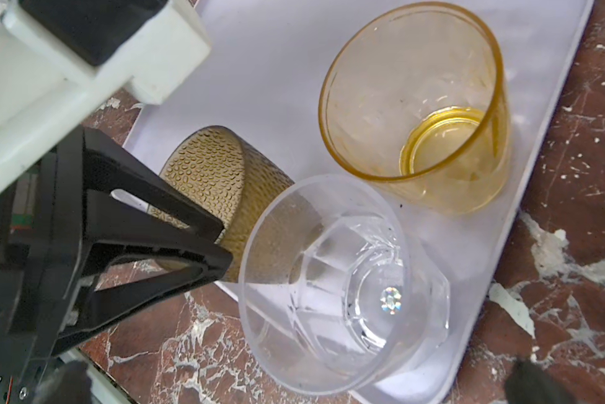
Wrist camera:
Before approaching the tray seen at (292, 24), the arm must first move 5 millimetres to the left and 5 millimetres up.
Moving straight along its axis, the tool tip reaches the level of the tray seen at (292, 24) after 332 millimetres.
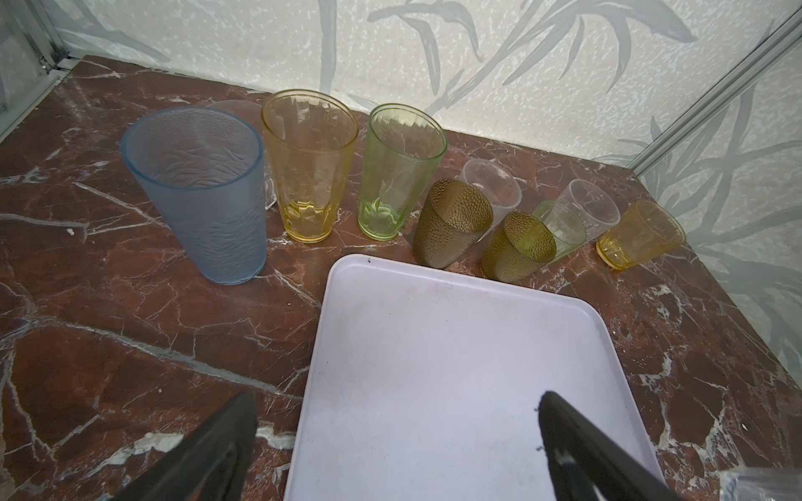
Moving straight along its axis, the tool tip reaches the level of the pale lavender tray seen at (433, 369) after 152 millimetres.
